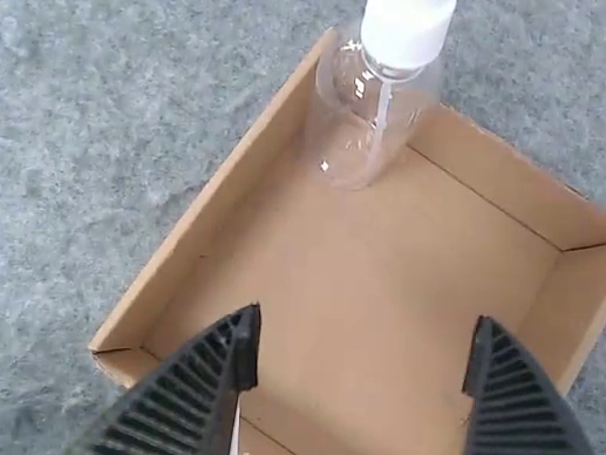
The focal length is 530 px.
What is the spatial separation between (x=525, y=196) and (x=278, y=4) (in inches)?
5.98

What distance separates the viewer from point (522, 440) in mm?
86

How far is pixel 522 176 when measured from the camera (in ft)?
0.71

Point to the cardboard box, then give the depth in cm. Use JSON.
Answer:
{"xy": [401, 299], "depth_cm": 24.2}

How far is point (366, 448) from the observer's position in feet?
0.75

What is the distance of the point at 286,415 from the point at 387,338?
5.6 centimetres

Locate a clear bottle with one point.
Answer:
[363,117]

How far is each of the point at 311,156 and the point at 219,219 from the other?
0.05 m

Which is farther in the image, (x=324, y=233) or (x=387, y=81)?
(x=324, y=233)

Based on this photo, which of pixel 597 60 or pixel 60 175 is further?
pixel 597 60

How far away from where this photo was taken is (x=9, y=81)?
251mm

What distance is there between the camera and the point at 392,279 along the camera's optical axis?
243mm

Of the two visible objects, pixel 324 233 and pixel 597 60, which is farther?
pixel 597 60

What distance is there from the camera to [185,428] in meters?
0.09

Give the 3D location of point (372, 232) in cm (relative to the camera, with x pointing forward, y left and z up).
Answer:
(24.7, -3.2, -0.2)

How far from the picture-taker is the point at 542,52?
0.897 feet

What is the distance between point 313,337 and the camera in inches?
9.30

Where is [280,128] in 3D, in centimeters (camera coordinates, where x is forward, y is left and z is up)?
(22.0, 0.9, 4.1)

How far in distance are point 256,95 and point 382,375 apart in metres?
0.14
